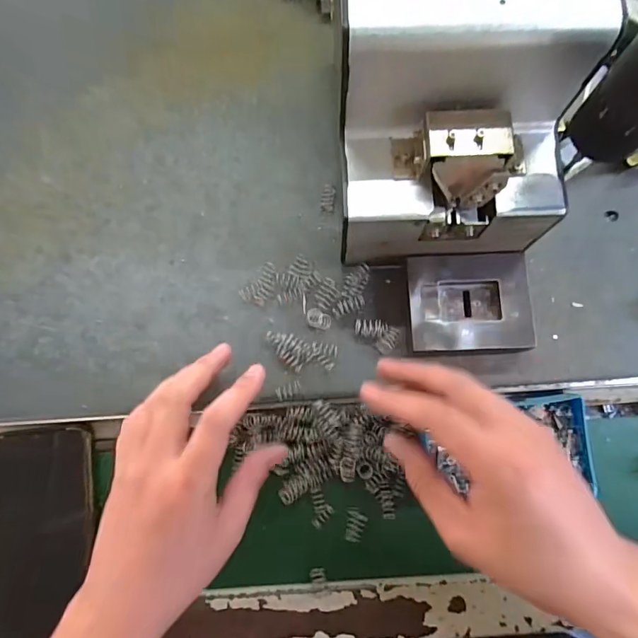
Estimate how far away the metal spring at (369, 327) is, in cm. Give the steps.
Opposite edges: (354, 328), (388, 329)
Physical span: about 2.4 cm
Span in pixels = sqrt((388 - 354)^2 + (329 - 328)^2) = 34 px
Focal length: about 450 px
Distance from the camera = focal length * physical span / span in pixels = 450 * 2.4 / 34 = 31.8 cm
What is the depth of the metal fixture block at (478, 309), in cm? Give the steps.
Opposite edges: (409, 303), (531, 303)
Physical span: about 8.4 cm
Span in pixels = 531 - 409 = 122 px
Distance from the camera = focal length * physical span / span in pixels = 450 * 8.4 / 122 = 31.0 cm
